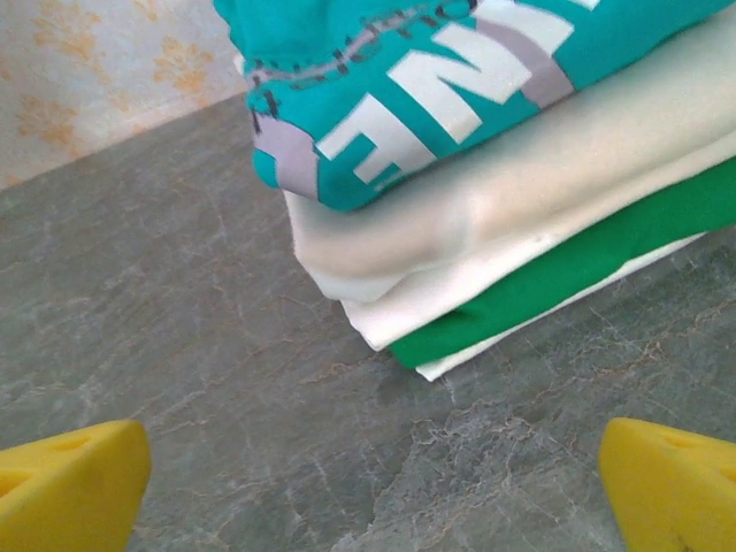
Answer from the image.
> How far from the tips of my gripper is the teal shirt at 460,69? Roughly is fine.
approx. 0.11 metres
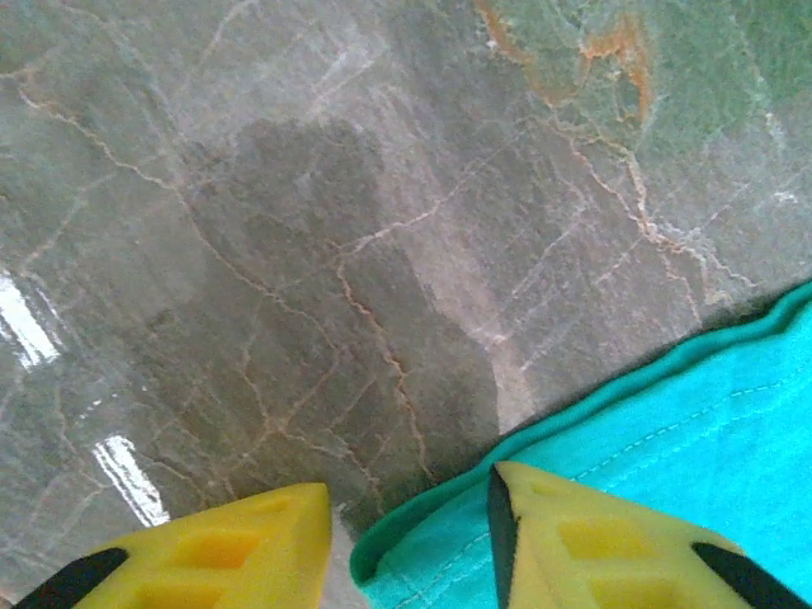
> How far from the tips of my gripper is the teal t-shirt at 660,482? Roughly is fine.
approx. 0.06 metres
